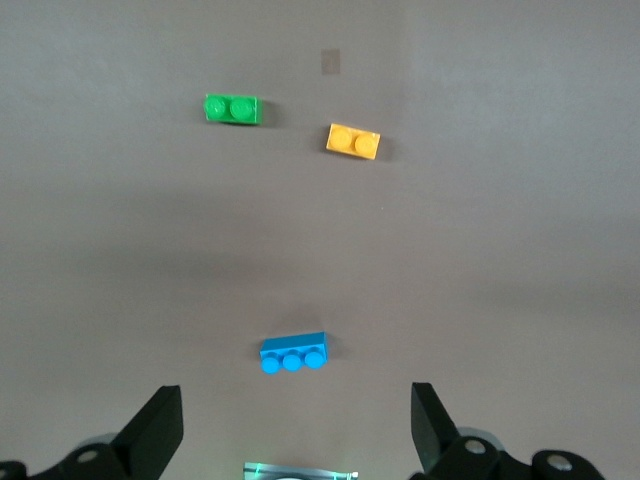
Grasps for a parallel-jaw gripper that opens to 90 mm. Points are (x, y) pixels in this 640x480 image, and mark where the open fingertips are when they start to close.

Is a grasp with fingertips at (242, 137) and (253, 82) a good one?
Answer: Yes

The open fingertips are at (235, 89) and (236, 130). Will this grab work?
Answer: Yes

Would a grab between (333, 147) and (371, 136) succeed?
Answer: No

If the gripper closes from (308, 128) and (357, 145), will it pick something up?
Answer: No

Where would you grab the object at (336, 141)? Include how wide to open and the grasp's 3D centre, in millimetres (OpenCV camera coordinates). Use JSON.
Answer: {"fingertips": [[347, 161], [357, 121]], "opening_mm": 51, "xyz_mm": [38, -132, 499]}

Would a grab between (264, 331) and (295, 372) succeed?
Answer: Yes

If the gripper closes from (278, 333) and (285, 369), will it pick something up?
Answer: Yes

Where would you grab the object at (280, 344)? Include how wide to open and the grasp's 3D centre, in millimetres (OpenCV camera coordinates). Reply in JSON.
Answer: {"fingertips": [[293, 327], [308, 368]], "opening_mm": 73, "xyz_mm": [-33, 156, 581]}

